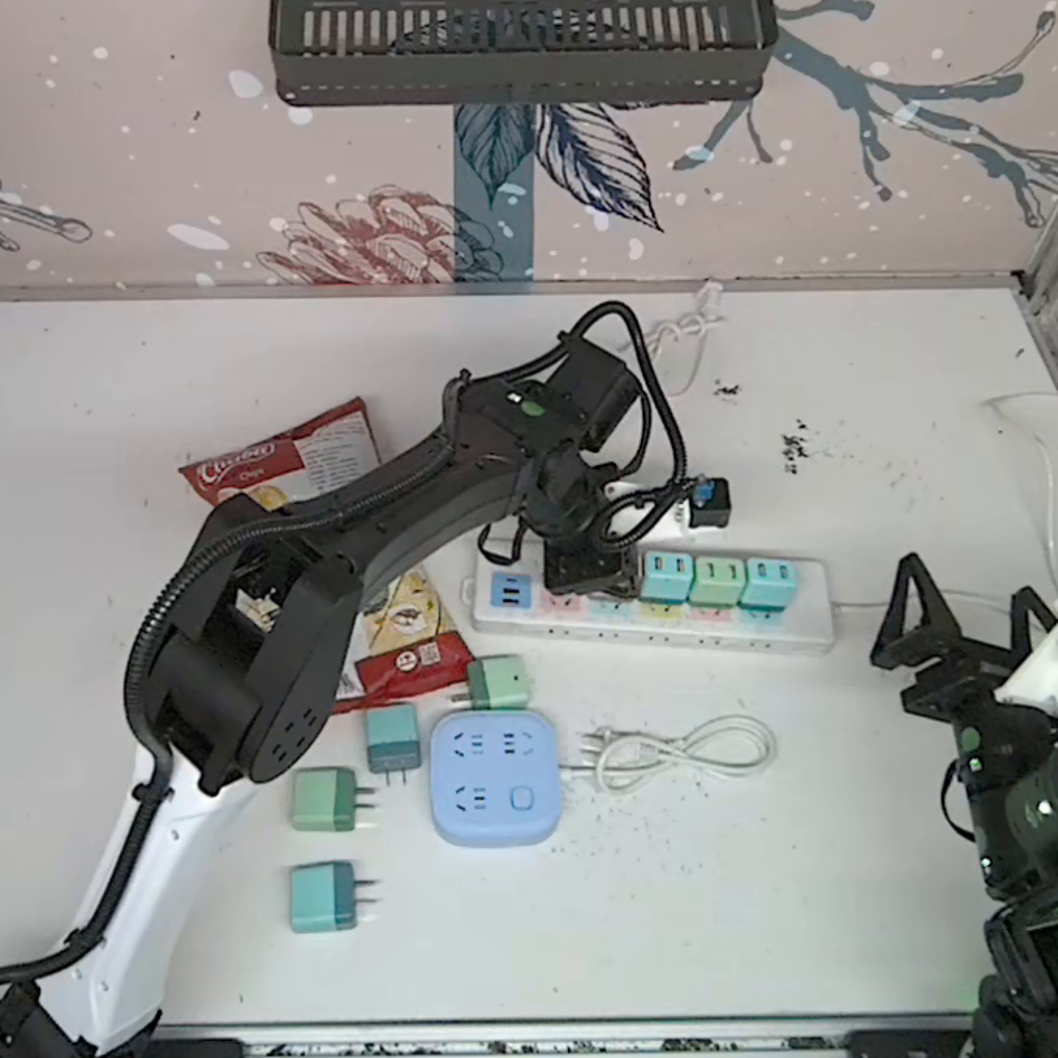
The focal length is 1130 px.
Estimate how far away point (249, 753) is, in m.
0.570
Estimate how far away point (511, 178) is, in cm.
117.4
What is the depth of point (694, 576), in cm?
92.5
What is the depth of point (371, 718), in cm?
90.5
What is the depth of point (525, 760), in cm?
87.3
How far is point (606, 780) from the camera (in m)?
0.868
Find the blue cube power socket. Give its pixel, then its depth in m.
(495, 781), 0.864 m
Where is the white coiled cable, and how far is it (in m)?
(727, 739), 0.908 m
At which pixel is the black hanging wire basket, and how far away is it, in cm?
(353, 19), 95.6 cm
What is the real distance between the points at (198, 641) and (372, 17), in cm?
58.1
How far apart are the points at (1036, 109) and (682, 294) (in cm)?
38.4
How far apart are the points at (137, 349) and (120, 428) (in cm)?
10.3
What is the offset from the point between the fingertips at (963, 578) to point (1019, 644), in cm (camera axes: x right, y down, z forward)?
4.2, 4.8, 0.5
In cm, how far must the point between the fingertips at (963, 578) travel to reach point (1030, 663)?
10.7
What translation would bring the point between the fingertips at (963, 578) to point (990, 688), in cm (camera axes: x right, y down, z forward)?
-2.5, 5.3, -9.1
